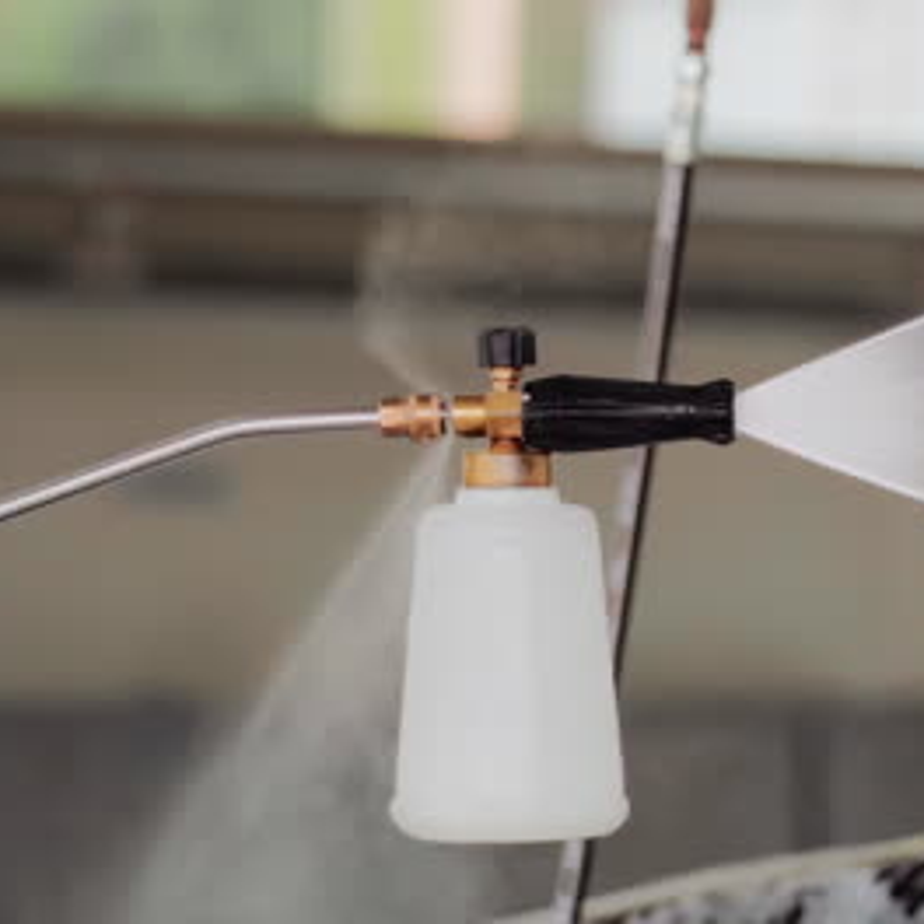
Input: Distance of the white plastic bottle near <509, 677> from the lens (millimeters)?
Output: 1409 millimeters
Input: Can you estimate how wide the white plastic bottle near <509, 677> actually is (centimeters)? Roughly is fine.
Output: 10 centimeters
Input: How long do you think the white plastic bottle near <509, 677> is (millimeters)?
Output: 182 millimeters
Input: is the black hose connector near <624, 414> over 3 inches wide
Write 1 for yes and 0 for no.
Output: 0
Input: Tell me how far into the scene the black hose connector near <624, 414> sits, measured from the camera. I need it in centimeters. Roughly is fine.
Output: 142 centimeters
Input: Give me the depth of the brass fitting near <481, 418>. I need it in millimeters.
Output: 1439 millimeters
